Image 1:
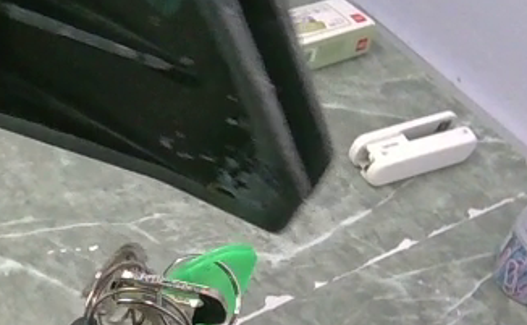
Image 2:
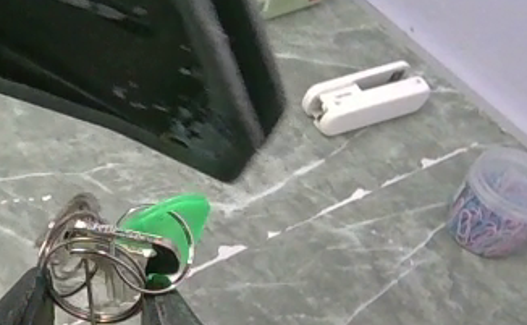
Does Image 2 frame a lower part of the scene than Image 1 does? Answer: yes
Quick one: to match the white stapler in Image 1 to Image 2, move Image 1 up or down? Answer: up
